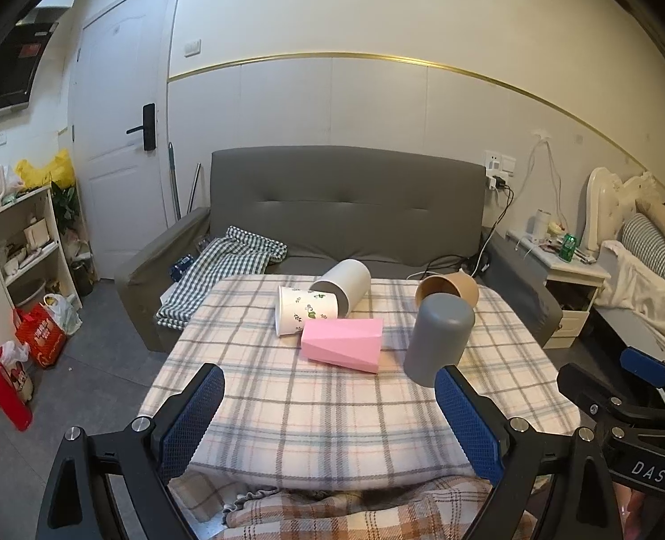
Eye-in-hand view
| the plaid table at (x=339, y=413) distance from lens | 10.6 inches |
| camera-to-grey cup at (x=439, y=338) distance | 10.9 inches |
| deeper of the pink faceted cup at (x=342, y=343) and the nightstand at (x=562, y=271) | The nightstand |
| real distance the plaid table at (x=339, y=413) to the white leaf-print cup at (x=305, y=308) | 5.7 inches |
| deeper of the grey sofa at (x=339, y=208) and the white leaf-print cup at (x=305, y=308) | The grey sofa |
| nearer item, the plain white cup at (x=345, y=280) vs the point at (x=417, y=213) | The plain white cup at (x=345, y=280) |
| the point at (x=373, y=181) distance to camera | 39.9 inches |
